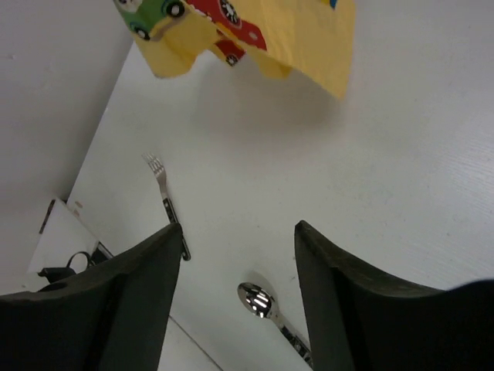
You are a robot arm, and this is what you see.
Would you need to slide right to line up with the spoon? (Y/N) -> Y
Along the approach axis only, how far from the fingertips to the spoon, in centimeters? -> roughly 6.9 centimeters
